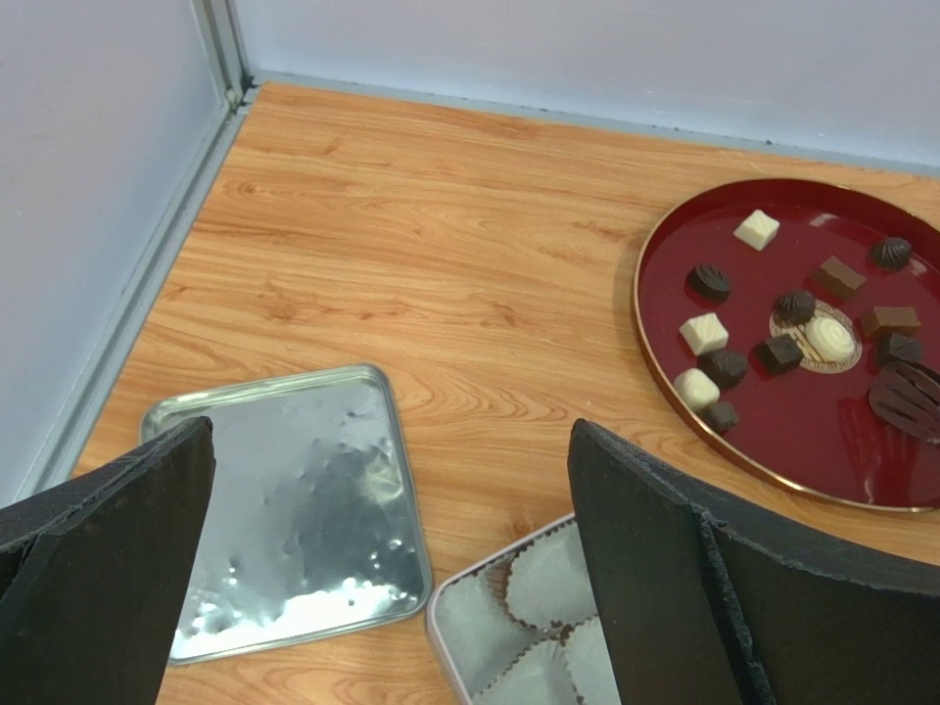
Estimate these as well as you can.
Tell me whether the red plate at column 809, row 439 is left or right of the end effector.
right
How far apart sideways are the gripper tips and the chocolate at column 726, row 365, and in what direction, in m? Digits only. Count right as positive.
0.249
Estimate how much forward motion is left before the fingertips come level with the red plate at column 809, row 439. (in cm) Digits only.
17.3
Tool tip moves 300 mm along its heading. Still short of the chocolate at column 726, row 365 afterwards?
No.
